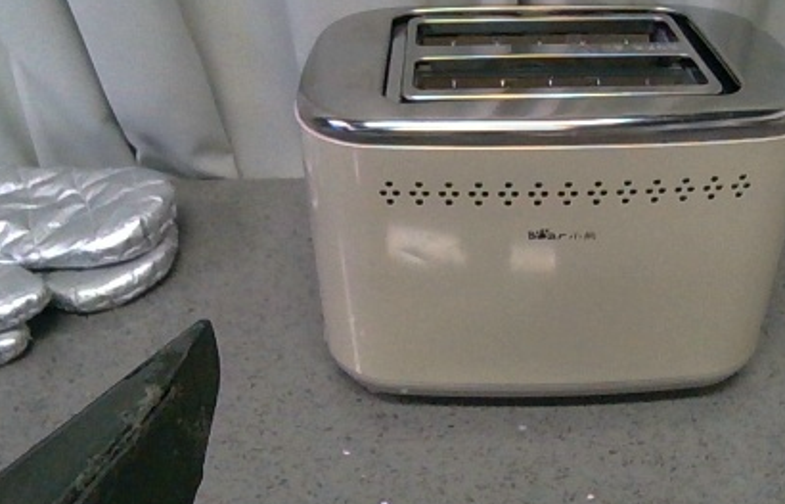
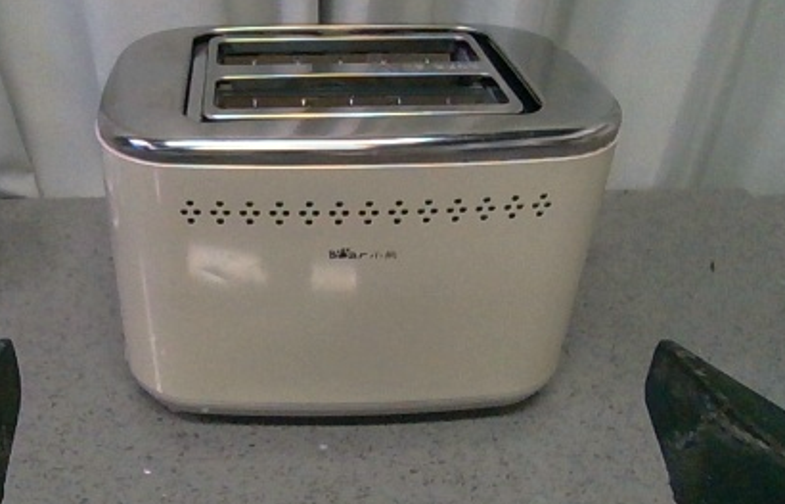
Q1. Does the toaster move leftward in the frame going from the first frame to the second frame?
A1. yes

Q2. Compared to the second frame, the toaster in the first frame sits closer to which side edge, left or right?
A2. right

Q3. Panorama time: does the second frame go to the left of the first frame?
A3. no

